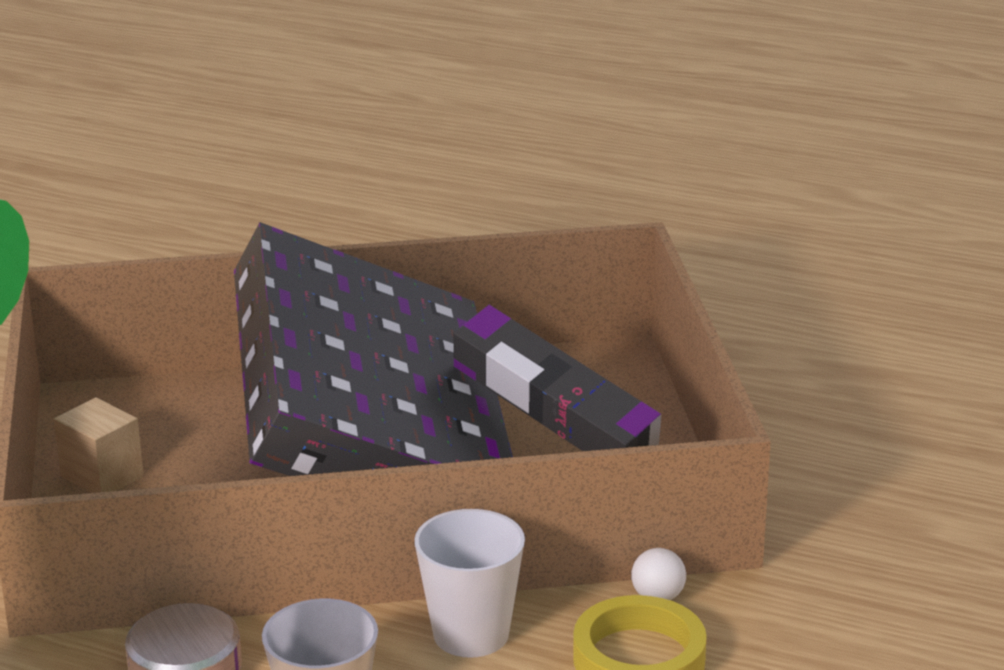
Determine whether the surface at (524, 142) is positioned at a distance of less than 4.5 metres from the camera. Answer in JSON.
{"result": true}
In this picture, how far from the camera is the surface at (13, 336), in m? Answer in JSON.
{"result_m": 1.84}
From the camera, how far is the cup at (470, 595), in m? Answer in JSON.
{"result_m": 1.60}
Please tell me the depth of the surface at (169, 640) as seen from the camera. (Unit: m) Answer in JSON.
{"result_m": 1.60}
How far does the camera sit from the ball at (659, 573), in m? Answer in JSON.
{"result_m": 1.67}
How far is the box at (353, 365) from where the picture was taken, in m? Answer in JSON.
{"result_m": 1.75}
